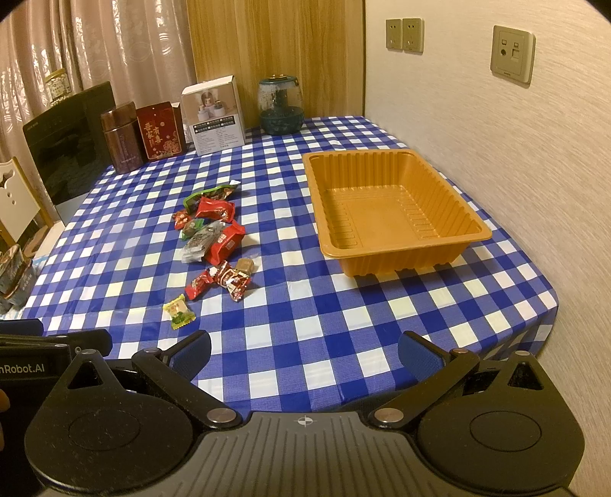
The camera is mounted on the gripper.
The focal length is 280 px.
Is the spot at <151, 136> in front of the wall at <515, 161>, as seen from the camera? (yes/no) no
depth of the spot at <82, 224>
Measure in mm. It's 496 mm away.
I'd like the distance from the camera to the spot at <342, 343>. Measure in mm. Somewhere near 283 mm.
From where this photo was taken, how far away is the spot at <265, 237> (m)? About 0.42 m.
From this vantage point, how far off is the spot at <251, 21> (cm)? About 57 cm from the camera.
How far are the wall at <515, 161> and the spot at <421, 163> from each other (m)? Best guess: 0.17 m.
